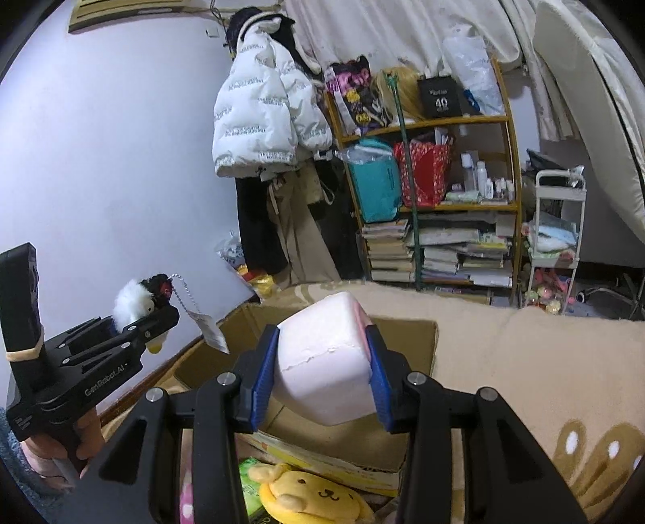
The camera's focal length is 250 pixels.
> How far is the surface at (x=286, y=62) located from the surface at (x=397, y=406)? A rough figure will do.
1.13 m
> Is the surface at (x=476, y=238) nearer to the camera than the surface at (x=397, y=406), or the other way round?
the surface at (x=397, y=406)
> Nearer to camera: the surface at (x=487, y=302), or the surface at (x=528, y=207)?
the surface at (x=528, y=207)
